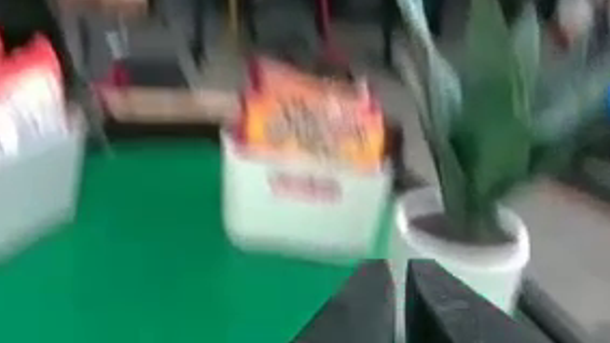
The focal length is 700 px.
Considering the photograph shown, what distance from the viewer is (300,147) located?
624 millimetres

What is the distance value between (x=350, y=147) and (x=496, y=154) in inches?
8.00

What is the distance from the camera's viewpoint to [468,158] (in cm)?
44.3

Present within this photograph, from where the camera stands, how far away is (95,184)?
28.88 inches

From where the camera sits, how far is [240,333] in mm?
507

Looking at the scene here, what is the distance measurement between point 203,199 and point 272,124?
0.465 ft

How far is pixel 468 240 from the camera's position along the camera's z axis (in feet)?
1.578

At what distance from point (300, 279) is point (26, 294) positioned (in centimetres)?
21.0

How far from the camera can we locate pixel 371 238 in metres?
0.575

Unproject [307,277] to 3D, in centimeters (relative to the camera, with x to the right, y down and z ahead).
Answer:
(0.3, 8.9, 59.8)

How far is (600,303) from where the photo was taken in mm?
2399

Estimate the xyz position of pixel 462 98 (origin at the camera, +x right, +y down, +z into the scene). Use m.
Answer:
(0.100, -0.046, 0.442)

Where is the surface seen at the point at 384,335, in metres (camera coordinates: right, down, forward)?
(0.009, 0.018, 0.079)

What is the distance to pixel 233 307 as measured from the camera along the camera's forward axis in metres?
0.539

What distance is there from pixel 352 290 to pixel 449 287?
13mm

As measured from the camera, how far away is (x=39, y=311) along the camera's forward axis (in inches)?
19.77

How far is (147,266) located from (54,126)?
5.34 inches

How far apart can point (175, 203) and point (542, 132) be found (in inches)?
15.61
